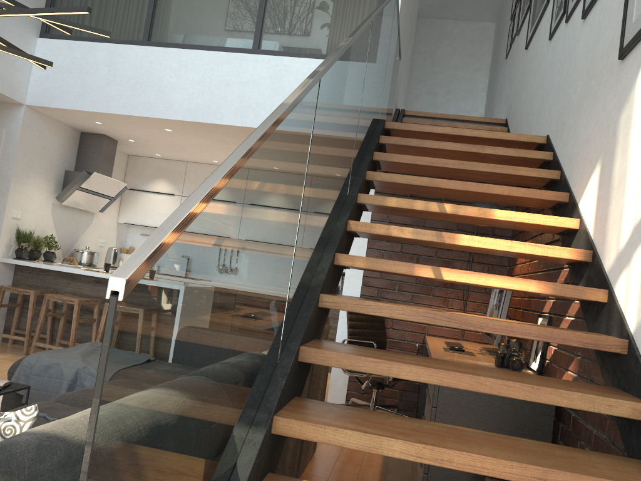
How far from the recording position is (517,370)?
3011 mm

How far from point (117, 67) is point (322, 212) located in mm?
4161

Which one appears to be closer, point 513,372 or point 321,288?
point 513,372

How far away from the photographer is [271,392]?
5.39 ft

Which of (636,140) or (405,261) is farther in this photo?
(405,261)

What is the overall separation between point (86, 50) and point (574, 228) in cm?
491

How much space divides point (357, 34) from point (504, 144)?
1877 mm

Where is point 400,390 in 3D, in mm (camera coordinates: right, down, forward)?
(684, 1284, 4755)

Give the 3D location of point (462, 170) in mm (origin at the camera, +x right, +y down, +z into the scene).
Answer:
(858, -420, 3343)

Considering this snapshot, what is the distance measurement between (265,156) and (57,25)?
7.62 feet

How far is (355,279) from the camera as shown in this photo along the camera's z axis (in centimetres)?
489

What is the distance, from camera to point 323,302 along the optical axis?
2.10 meters

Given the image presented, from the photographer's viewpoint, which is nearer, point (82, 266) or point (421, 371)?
point (421, 371)

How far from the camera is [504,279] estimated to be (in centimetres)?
224

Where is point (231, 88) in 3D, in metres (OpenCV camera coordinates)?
(-0.84, -1.43, 5.24)

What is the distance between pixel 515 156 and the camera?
3.51 meters

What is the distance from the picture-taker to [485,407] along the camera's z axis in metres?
2.56

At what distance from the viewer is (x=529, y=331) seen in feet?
6.46

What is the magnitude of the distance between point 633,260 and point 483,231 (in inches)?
109

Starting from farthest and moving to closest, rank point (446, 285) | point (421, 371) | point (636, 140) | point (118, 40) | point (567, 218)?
point (118, 40), point (446, 285), point (567, 218), point (636, 140), point (421, 371)

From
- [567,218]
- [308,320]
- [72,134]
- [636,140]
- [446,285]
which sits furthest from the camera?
[72,134]

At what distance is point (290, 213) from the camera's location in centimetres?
166

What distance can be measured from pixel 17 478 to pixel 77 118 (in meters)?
5.70
